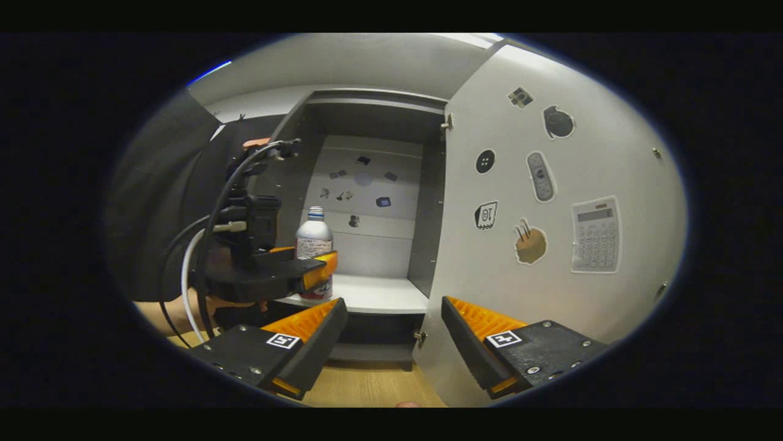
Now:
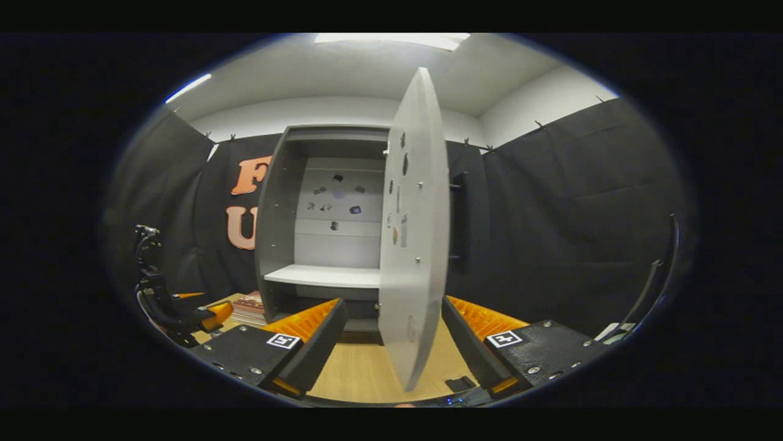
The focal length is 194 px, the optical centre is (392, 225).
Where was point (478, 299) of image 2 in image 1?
hidden
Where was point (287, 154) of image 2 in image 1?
[304, 122]
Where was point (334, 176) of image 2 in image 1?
[358, 158]
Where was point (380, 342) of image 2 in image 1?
[409, 368]
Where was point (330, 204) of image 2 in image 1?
[350, 193]
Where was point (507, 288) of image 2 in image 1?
hidden
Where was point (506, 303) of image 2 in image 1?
hidden
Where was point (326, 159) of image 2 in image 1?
[349, 138]
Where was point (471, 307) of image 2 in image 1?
on the gripper
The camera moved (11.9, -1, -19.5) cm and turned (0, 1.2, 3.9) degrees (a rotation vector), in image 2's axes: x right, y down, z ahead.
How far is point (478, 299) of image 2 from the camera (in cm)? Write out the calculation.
In image 1: hidden, so can't triangulate
Estimated depth ≈ 109.3 cm
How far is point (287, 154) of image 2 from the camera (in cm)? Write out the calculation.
In image 1: (304, 122)
Lens distortion: too large to triangulate
Estimated depth ≈ 62.3 cm
